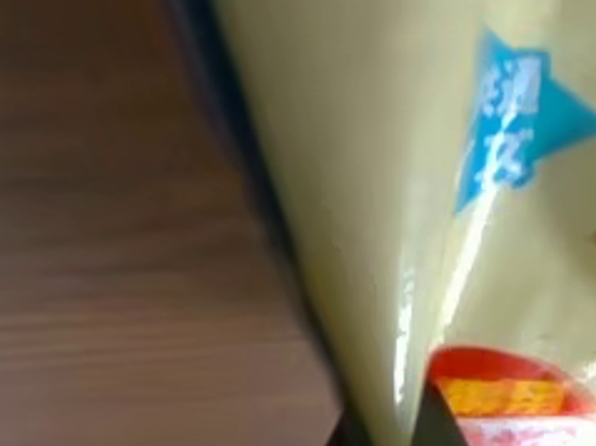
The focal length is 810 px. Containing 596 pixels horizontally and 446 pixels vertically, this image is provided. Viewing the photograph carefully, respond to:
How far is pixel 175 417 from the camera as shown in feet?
0.438

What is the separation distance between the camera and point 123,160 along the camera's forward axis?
112mm

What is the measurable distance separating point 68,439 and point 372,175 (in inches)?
2.42

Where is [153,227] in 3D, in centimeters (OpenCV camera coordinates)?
(-2.0, 0.0, 11.7)

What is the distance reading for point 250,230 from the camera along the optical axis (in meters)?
0.121

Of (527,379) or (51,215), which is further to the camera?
(527,379)

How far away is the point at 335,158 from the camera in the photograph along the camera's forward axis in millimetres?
116

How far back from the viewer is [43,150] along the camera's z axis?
109 millimetres

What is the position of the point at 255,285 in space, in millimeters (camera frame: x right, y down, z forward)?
(-6, 9, 125)

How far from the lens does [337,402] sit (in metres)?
0.140

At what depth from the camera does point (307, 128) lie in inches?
4.46

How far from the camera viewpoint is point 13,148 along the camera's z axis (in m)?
0.108

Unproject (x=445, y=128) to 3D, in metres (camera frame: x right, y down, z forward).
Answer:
(0.021, -0.014, 0.115)

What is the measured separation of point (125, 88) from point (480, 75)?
0.158 feet

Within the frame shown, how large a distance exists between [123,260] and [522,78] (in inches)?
2.46

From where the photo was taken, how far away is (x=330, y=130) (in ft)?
0.373

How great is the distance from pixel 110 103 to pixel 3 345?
39 mm

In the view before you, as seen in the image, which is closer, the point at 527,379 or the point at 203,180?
the point at 203,180

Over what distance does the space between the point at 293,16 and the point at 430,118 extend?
0.025 m
